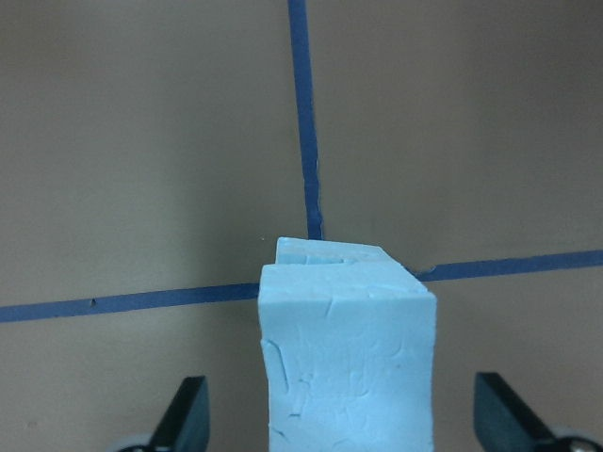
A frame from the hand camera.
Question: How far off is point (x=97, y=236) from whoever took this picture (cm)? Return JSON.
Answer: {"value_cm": 26.2}

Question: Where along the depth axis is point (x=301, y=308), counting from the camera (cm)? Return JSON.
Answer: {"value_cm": 14.8}

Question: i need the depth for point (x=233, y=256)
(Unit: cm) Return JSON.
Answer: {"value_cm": 26.4}

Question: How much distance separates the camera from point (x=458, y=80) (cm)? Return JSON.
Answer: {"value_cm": 25.2}

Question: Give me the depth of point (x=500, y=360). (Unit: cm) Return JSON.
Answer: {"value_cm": 27.3}

